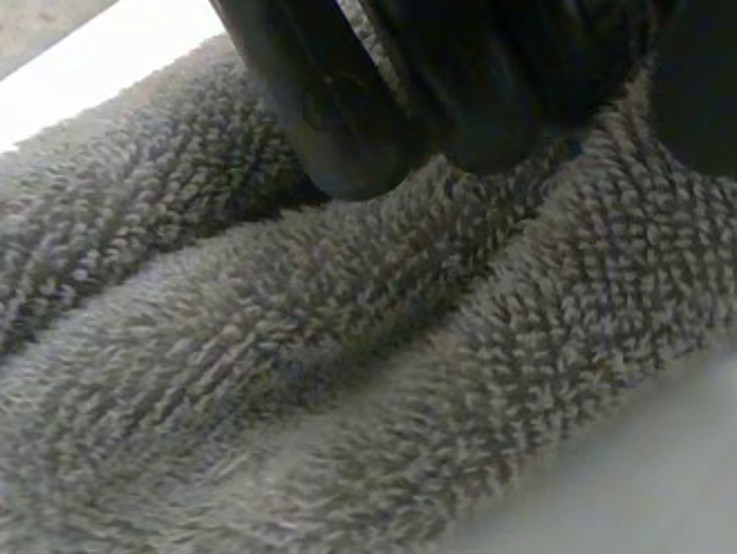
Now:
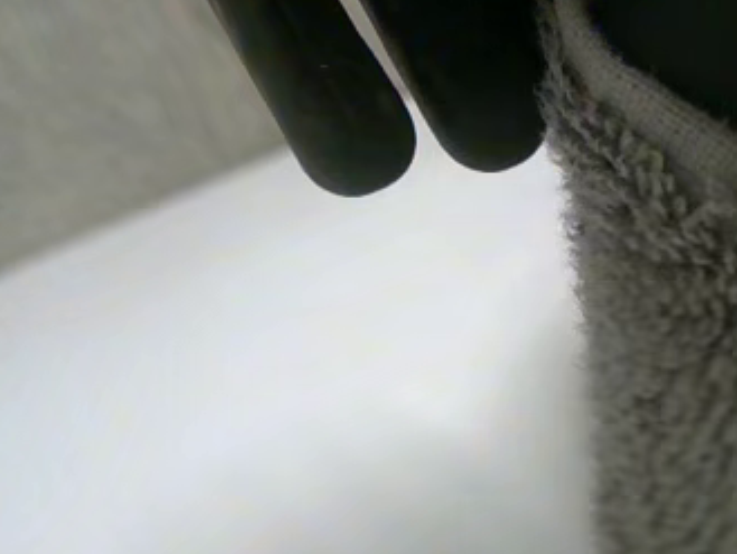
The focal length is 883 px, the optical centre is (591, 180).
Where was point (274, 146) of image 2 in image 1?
out of view
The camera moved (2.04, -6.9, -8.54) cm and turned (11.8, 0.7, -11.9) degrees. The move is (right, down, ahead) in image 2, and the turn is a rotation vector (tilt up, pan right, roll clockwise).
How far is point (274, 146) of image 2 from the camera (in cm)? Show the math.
In image 1: out of view, so can't triangulate
Depth by eye ≈ 67.6 cm
